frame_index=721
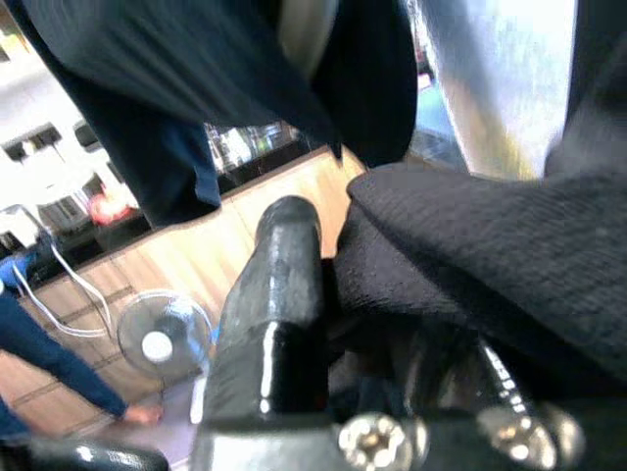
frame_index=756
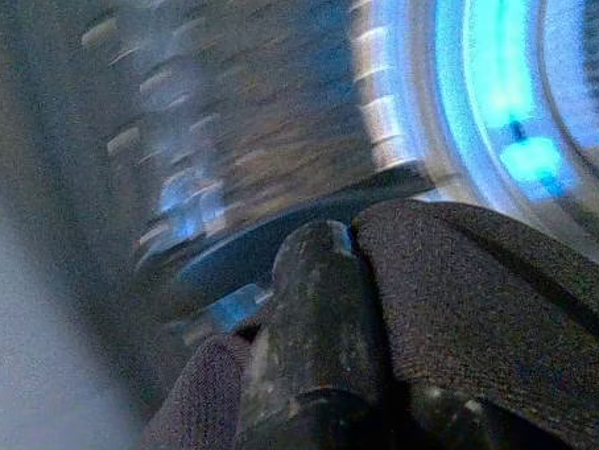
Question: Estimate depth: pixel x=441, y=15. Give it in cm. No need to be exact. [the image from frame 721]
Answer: It's 26 cm away.

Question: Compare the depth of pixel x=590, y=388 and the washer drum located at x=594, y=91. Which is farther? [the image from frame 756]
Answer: The more distant is the washer drum located at x=594, y=91.

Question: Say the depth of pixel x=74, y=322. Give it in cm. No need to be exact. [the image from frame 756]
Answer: Roughly 23 cm.

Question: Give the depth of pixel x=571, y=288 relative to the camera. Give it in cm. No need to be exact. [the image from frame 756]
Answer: The camera is 7 cm from pixel x=571, y=288.

